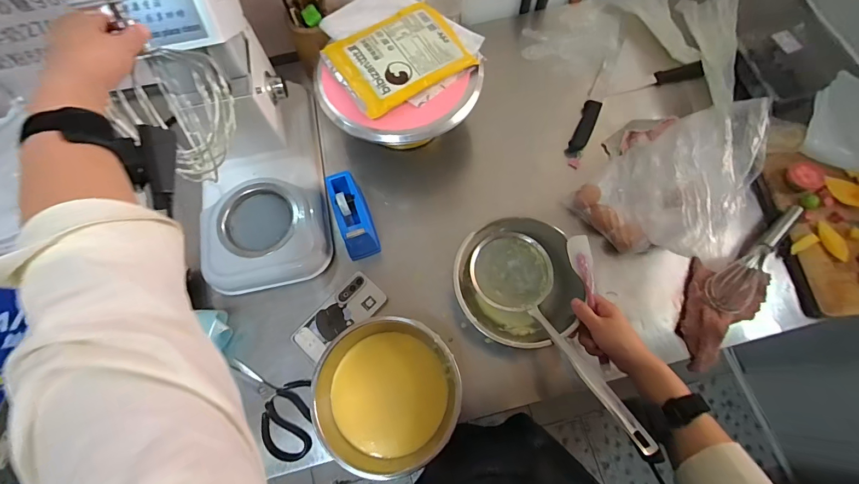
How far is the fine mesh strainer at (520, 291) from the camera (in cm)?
55.0
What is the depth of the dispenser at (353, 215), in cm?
66.9
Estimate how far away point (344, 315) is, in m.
0.644
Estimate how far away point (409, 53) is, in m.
0.656
